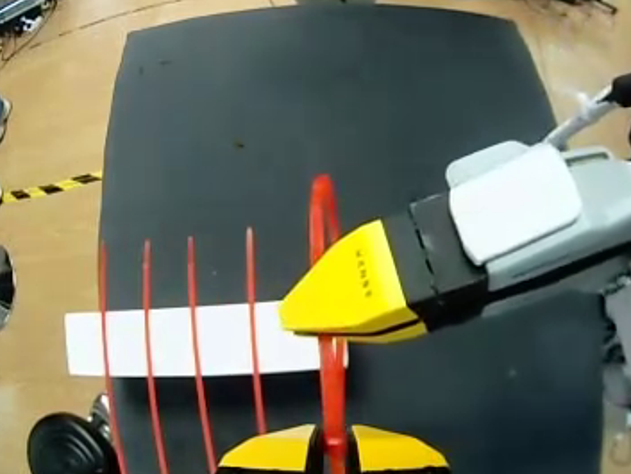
Query: depth of the spot at pixel (297, 460)
A: 7.9 cm
B: 14.8 cm
C: 4.2 cm
D: 27.7 cm
Result: A
Query: Distance of the spot at pixel (100, 92) from the lens?
A: 136.7 cm
B: 41.1 cm
C: 61.3 cm
D: 91.6 cm
Result: A
Query: what is the distance from camera to the spot at pixel (438, 97) minus the distance to the spot at pixel (322, 331)
A: 38.6 cm
B: 20.6 cm
Result: A
Query: Estimate the camera's range to the spot at pixel (572, 385).
A: 21.8 cm
B: 41.4 cm
Result: B
Query: Is the gap between the camera and the spot at pixel (245, 421) smaller than 80 cm?
A: No
B: Yes
Result: B
Query: The spot at pixel (606, 431) is how far from the camera?
A: 54.7 cm
B: 106.2 cm
C: 206.1 cm
Result: B
Query: Could you work out the distance between the spot at pixel (100, 92) and the spot at pixel (297, 460)?
A: 363.3 cm
B: 173.0 cm
Result: B
Query: I need the actual distance from the spot at pixel (572, 385) to the spot at pixel (322, 331), not the on-screen one.
A: 49.8 cm
B: 4.8 cm
C: 22.8 cm
D: 10.4 cm
Result: A
